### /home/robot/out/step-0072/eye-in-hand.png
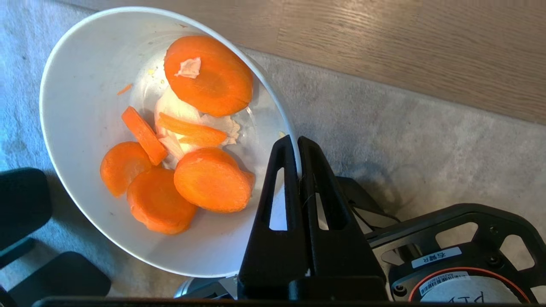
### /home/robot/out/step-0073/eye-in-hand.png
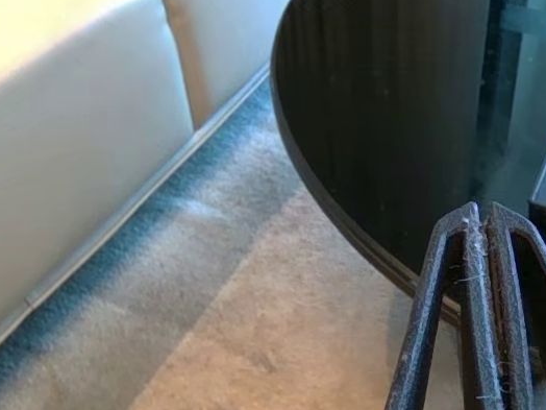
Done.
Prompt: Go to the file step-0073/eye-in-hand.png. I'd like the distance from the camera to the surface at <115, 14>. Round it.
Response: Estimated at 36 inches.

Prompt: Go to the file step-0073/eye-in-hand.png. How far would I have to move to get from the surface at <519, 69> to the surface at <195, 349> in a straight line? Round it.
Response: They're about 24 inches apart.

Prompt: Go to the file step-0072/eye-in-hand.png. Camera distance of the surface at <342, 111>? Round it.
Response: Its depth is about 28 inches.

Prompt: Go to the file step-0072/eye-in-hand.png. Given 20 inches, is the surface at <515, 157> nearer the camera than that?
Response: No

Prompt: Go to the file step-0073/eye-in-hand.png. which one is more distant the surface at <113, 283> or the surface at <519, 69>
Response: The surface at <113, 283>, I'd say.

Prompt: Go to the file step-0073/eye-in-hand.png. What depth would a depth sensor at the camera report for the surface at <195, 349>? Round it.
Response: 39 inches from the camera.

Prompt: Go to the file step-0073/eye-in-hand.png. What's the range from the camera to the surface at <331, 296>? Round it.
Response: Maybe 41 inches.

